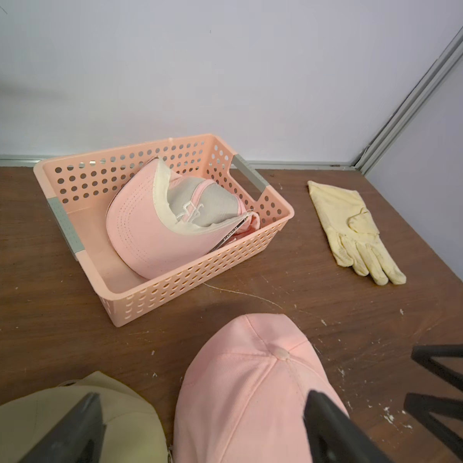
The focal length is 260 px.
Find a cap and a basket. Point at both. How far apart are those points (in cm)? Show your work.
Cap: at (254, 372), depth ≈ 20.5 cm
Basket: at (82, 180), depth ≈ 37.0 cm
Gap across the image ≈ 27.9 cm
Depth gap = 37.0 − 20.5 = 16.5 cm
Total distance = √(gap across the image² + depth gap²) = √(27.9² + 16.5²) = 32.4 cm
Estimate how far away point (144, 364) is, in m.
0.292
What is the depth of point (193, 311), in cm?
34.4
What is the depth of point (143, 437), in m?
0.203
